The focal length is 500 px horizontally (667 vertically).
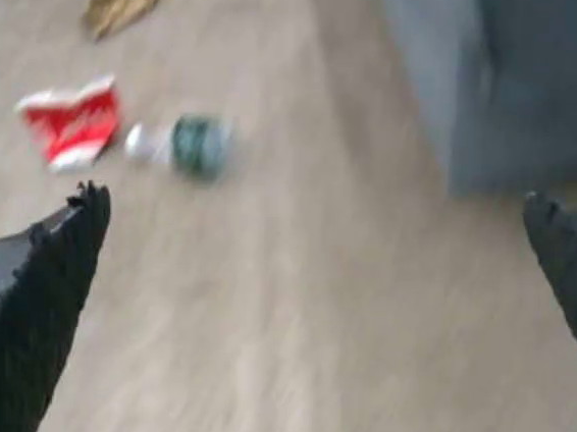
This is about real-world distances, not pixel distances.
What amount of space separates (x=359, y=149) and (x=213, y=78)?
0.307 metres

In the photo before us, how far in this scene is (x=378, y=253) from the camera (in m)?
0.599

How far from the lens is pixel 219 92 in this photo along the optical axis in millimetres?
849

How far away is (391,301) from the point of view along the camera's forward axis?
0.556 metres

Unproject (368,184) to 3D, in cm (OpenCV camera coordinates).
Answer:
(10.6, -3.1, 66.6)

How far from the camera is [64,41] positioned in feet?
3.465

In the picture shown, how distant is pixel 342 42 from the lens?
87.9cm

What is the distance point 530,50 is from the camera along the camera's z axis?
45.1 centimetres

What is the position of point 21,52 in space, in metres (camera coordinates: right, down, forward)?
(-0.581, -0.268, 1.056)

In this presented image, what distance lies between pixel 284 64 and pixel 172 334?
438 millimetres

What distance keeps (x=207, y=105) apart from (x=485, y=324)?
51.1 centimetres

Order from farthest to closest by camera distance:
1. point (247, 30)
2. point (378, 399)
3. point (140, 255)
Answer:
1. point (247, 30)
2. point (140, 255)
3. point (378, 399)

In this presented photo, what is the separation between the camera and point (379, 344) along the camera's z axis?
52.7 cm

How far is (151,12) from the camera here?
1070 millimetres

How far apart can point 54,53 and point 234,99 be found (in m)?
0.464

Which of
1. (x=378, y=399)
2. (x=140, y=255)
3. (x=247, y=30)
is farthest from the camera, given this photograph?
(x=247, y=30)

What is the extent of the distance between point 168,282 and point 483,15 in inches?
16.41

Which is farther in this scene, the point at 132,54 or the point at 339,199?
the point at 132,54

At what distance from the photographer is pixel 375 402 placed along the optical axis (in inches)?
19.35

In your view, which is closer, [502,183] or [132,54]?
[502,183]

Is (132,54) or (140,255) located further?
(132,54)

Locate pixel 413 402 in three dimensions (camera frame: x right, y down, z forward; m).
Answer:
(0.120, 0.136, 0.487)

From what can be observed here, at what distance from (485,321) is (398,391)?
113mm
